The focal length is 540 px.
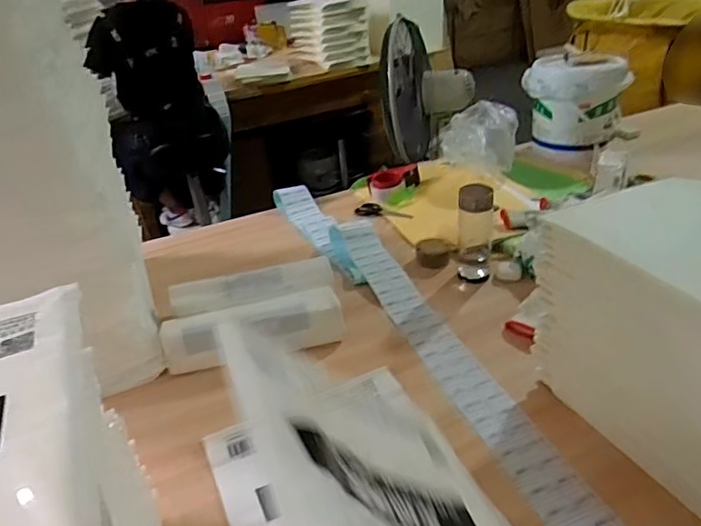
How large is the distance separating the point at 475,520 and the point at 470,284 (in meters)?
0.634

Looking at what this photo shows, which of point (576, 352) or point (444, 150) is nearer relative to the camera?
point (576, 352)

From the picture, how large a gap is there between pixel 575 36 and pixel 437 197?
1530mm

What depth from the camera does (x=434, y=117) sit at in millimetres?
1615

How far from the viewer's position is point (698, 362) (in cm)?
53.8

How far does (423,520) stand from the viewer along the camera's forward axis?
0.413m

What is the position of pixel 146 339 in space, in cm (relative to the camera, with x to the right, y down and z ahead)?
(-32.6, 12.3, 86.6)

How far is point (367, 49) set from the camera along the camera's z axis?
2.736 metres

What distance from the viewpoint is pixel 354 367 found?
89.0 cm

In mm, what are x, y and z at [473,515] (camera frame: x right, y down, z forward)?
(107, 220, 471)

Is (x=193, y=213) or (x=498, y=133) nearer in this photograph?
(x=498, y=133)

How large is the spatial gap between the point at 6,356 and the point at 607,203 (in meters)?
0.751

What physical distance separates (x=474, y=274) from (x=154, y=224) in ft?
6.436

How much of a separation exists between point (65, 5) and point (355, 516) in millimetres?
2390

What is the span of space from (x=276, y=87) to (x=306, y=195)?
1.389 m

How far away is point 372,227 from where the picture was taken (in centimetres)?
123.4

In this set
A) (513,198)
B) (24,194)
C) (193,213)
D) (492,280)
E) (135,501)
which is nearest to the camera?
(135,501)

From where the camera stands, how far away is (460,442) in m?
0.706

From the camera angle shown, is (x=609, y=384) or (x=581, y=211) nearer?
(x=609, y=384)

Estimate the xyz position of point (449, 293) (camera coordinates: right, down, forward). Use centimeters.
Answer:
(19.4, 6.0, 106.0)

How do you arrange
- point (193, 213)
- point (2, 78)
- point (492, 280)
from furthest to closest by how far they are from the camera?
point (193, 213) > point (492, 280) > point (2, 78)

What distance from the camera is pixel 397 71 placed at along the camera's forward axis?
1.540 metres

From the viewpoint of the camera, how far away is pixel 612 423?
696 mm
